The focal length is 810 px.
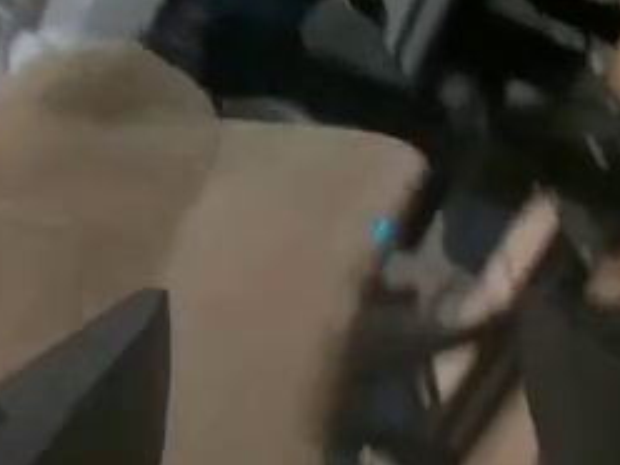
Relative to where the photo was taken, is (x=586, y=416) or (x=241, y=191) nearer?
(x=586, y=416)

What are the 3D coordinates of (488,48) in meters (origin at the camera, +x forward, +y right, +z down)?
(1.068, 0.235, -0.243)

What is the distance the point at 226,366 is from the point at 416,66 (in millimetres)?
888

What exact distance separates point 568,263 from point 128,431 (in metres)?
0.738

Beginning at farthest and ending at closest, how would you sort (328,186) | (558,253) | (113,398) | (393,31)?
1. (393,31)
2. (558,253)
3. (328,186)
4. (113,398)

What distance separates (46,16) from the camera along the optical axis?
184.02 inches

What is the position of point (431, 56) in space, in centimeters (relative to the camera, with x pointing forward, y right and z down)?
(105.7, 15.8, -23.2)

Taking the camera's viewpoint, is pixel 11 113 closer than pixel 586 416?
No

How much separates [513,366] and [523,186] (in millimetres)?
209

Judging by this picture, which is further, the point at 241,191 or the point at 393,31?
the point at 393,31

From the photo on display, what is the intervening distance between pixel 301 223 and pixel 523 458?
61.9cm

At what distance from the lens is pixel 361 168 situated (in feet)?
0.792

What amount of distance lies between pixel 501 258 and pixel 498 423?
19.1 centimetres

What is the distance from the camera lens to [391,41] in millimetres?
1136

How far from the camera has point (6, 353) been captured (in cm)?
26.0

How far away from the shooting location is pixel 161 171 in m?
0.259

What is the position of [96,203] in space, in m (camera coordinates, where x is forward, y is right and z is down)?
(0.257, -0.069, -0.009)

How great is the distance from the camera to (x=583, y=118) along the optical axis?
73.0cm

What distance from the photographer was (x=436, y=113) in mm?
698

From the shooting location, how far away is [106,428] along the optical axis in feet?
0.246

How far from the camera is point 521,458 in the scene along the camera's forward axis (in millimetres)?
785

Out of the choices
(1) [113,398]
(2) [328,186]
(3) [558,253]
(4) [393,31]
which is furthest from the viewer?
(4) [393,31]

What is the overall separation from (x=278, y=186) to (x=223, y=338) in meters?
0.049
